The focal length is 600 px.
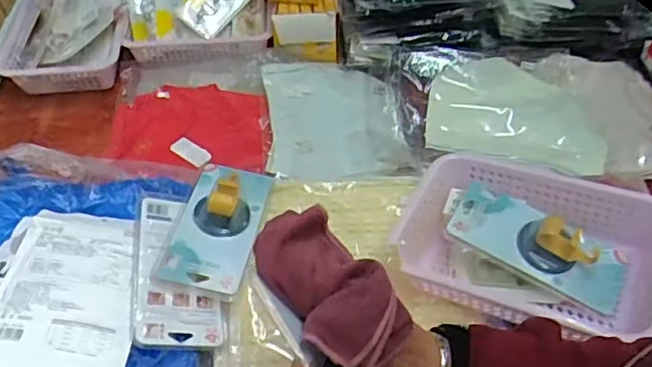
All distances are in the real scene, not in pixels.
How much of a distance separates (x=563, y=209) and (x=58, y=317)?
0.626 meters

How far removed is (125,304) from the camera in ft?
2.356

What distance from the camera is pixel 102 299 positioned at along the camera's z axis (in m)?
0.716

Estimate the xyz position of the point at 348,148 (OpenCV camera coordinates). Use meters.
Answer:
(0.039, -0.061, 1.053)

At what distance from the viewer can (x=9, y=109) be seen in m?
1.137

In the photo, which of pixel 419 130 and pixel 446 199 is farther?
pixel 419 130

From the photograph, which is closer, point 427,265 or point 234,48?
point 427,265

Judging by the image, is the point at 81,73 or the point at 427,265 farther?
the point at 81,73

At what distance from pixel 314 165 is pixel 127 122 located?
38.4 cm

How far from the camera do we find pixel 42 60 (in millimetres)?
1119

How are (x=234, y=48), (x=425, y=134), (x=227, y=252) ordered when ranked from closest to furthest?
(x=227, y=252) < (x=425, y=134) < (x=234, y=48)

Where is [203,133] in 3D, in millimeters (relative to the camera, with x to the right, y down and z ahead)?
(-214, -87, 1059)

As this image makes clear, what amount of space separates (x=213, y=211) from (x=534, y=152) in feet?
1.752

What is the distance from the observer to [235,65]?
119.2cm

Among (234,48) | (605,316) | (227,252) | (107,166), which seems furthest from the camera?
(234,48)

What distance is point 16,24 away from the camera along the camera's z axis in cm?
115.7

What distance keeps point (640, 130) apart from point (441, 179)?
419mm

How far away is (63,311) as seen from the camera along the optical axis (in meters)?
0.693

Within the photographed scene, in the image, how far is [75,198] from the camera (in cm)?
86.0

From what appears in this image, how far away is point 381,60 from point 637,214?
1.806 ft

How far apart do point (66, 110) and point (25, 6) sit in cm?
23.0

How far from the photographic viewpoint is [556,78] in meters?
1.088

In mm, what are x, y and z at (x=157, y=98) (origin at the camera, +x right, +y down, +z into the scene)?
(-318, -160, 1139)
